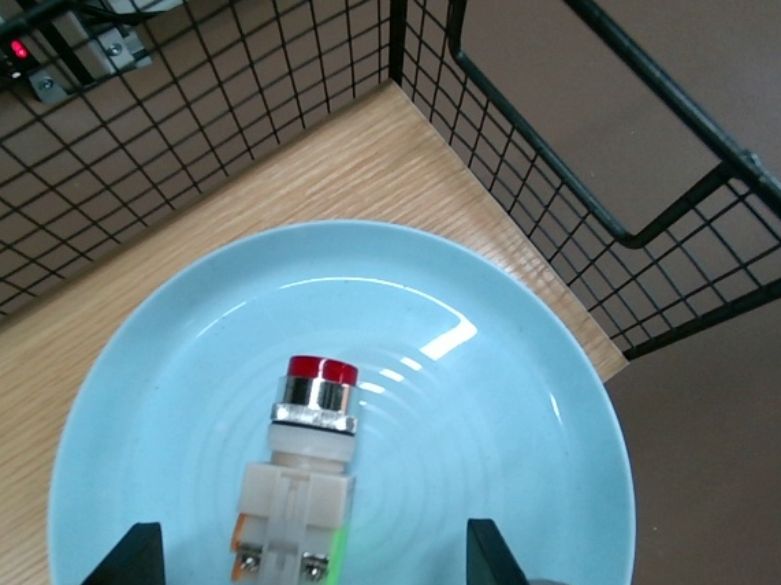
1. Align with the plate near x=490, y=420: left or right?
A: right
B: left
A: right
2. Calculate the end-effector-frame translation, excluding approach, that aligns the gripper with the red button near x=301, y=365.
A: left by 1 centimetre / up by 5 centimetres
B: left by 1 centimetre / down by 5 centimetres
A: left by 1 centimetre / up by 5 centimetres
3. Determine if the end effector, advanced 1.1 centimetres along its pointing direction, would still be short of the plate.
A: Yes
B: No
A: Yes
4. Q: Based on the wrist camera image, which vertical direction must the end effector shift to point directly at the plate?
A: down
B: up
B: up
